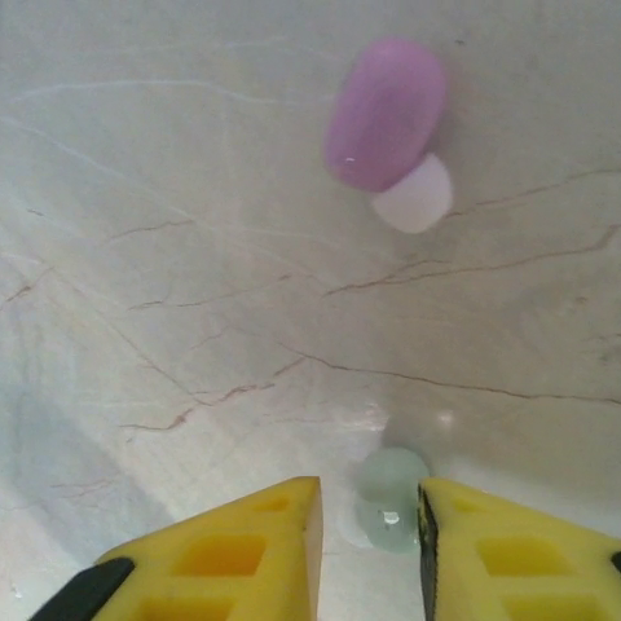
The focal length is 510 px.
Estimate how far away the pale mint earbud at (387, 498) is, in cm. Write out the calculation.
Physical size ≈ 2.2 cm
Endpoints: (378, 547), (397, 446)
Size in the image = √((397 - 378)² + (547 - 446)²) = 103 px
Depth = focal length × physical size / size in the image = 510 × 2.2 / 103 = 10.9 cm
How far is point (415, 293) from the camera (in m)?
0.09
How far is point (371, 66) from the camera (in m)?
0.07
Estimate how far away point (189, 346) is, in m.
0.12
